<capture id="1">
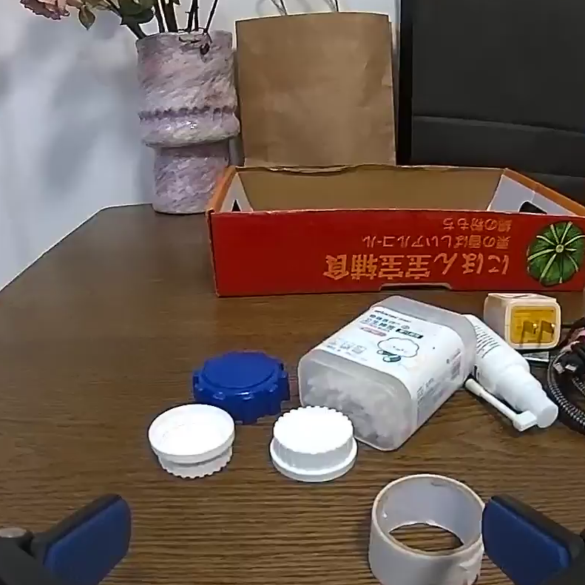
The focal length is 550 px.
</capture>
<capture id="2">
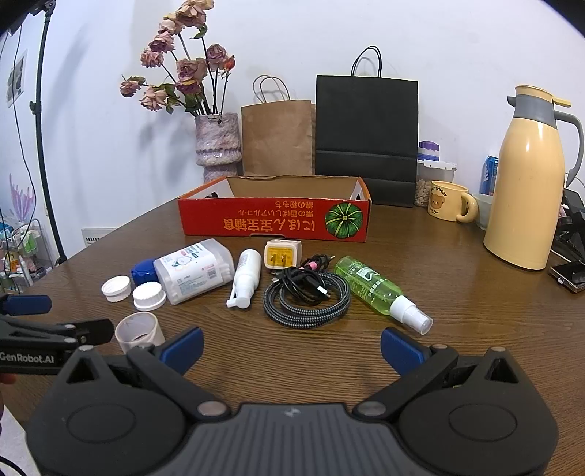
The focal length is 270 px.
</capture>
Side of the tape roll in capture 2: left.
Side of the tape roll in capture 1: right.
